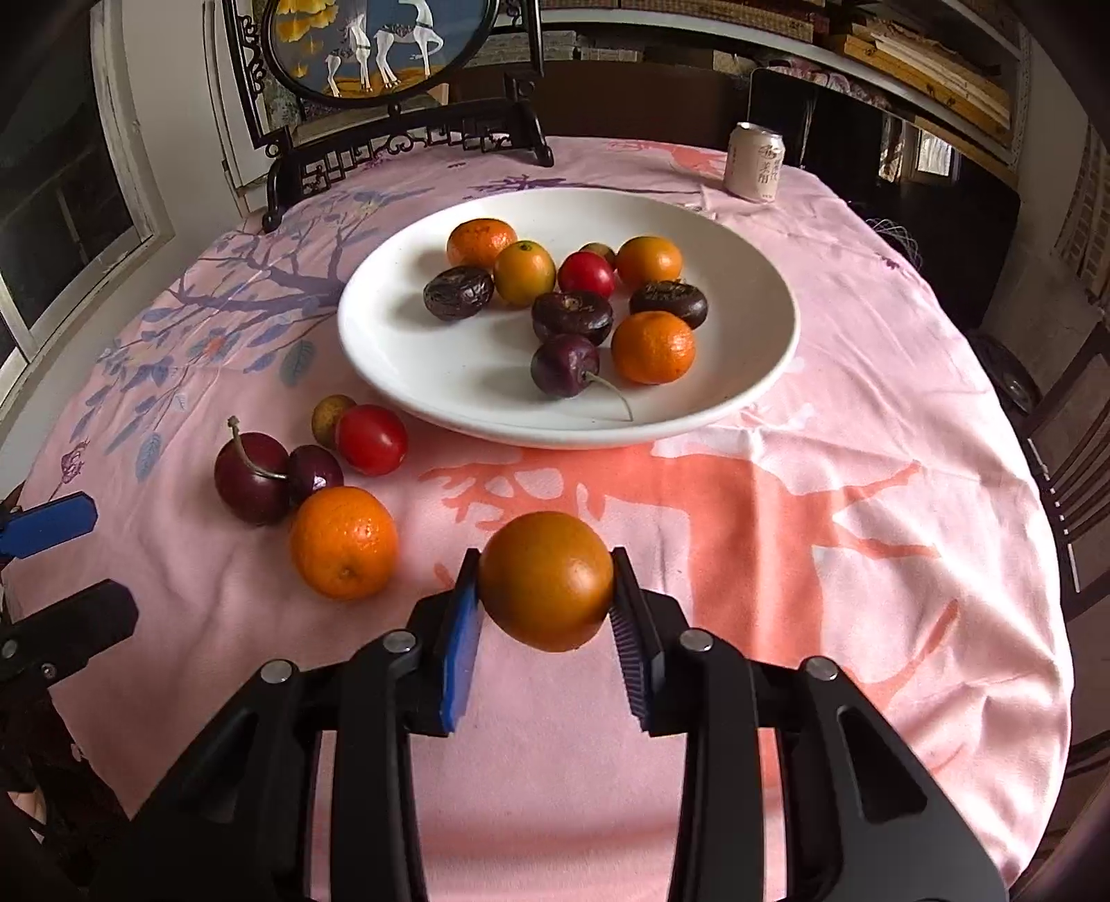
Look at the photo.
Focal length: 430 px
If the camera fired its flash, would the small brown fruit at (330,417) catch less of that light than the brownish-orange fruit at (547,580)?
yes

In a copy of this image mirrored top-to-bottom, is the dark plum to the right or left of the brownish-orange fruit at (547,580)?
left

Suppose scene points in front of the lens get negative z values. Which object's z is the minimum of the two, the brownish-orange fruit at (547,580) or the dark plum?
the dark plum

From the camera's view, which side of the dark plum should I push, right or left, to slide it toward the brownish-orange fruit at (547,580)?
left

